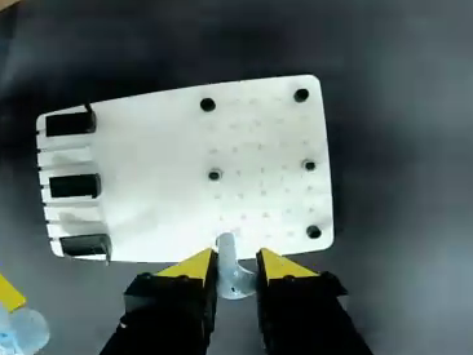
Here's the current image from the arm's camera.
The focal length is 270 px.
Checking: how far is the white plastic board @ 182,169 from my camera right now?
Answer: about 23.6 centimetres
